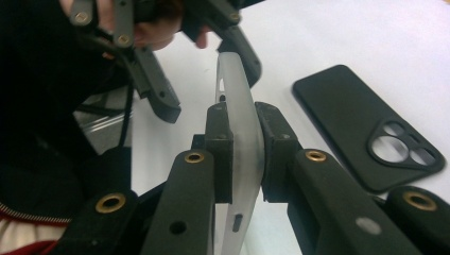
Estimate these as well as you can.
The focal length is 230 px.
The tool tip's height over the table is 13.9 centimeters.
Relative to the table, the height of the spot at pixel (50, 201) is 2.1 centimeters.
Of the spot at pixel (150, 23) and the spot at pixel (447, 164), the spot at pixel (150, 23) is higher.
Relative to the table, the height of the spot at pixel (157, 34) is 14.7 centimeters.
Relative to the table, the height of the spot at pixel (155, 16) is 15.8 centimeters.
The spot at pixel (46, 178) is 2.2 centimeters above the table.
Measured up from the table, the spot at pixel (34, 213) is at 3.2 centimeters.
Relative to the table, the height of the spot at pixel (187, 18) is 14.8 centimeters.
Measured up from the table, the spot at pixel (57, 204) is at 1.6 centimeters.
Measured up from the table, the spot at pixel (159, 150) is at 0.0 centimeters.
